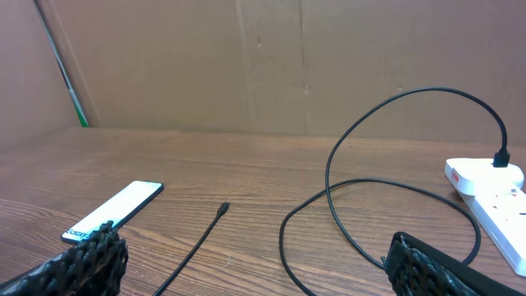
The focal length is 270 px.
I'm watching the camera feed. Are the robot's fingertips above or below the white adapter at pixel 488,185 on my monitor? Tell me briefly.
The robot's fingertips appear below the white adapter at pixel 488,185 in the photo.
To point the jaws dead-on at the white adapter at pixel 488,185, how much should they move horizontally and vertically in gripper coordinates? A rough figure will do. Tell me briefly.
You'd move 0.29 metres right and 0.11 metres down.
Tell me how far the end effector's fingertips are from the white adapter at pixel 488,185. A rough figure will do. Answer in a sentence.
The straight-line distance between the gripper tips and the white adapter at pixel 488,185 is 0.38 metres.
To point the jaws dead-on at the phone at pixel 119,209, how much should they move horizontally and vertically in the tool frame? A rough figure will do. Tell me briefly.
The gripper should go 0.24 metres left and 0.21 metres down.
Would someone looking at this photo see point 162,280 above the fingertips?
No.
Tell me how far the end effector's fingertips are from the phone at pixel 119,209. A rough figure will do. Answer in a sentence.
The straight-line distance between the gripper tips and the phone at pixel 119,209 is 0.42 metres.
